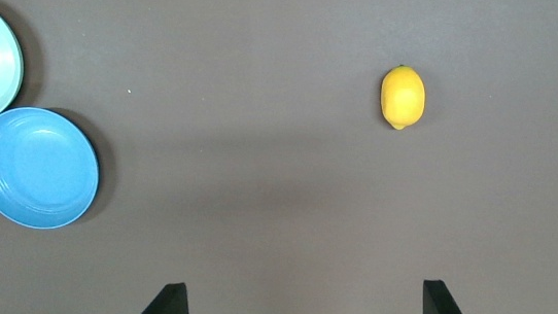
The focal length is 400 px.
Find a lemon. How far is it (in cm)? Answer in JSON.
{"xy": [404, 91], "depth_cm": 54.6}
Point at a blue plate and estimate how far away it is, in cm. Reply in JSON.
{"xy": [48, 165], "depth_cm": 63.1}
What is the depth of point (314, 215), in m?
0.64
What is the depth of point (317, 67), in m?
0.60
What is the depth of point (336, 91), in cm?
60.7
